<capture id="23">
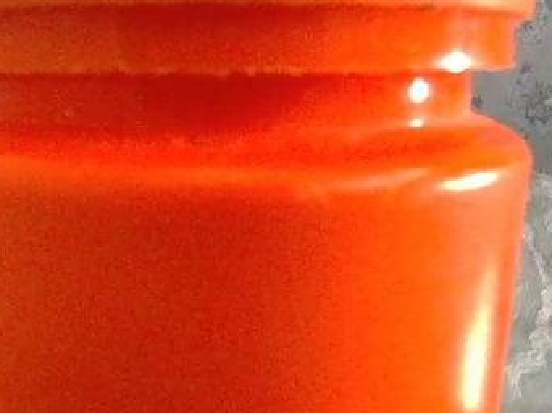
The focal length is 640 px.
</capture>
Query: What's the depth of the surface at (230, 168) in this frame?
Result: 4.3 cm
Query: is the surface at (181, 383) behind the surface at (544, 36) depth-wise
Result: No
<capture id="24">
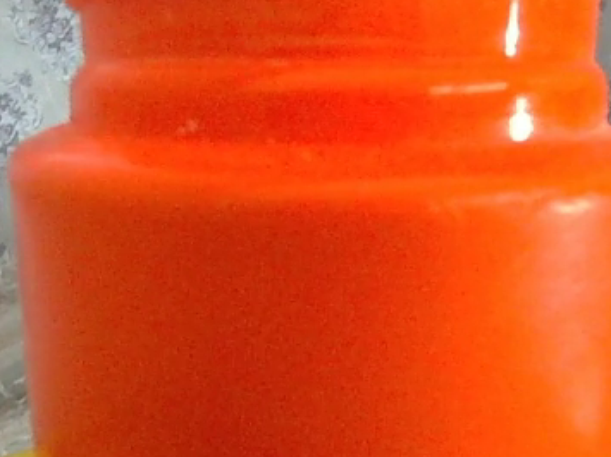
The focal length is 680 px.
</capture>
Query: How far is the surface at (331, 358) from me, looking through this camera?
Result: 4.7 cm
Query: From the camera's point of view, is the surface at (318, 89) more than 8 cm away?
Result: No
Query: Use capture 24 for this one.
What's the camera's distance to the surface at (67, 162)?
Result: 5.3 cm
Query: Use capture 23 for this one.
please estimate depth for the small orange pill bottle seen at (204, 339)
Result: 4.4 cm
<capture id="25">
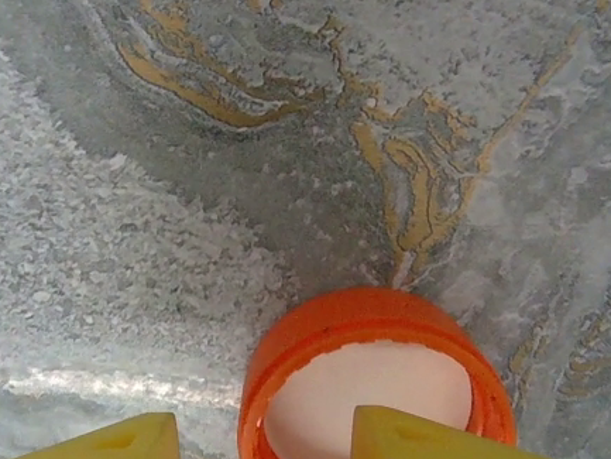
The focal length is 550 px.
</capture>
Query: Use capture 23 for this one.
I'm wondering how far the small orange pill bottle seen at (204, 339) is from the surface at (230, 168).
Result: 1.2 cm
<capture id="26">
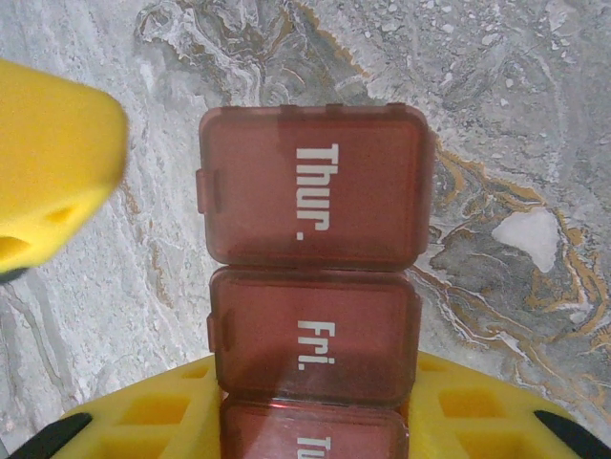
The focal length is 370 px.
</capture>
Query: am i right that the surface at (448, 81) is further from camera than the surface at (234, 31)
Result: No
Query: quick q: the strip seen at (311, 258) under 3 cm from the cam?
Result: No
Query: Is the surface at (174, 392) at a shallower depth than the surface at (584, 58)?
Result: Yes
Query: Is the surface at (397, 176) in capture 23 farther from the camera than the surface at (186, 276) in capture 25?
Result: No
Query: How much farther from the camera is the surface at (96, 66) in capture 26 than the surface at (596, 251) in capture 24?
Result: 17.3 cm
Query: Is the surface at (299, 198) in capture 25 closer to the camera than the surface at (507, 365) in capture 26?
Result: Yes
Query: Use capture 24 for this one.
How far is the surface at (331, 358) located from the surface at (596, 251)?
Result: 2.1 cm
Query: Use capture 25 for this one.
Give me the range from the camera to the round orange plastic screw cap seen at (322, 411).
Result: 11.8 cm
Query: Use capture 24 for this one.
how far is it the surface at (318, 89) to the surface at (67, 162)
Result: 2.1 cm
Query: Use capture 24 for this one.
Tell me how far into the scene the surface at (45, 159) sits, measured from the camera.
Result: 5.5 cm
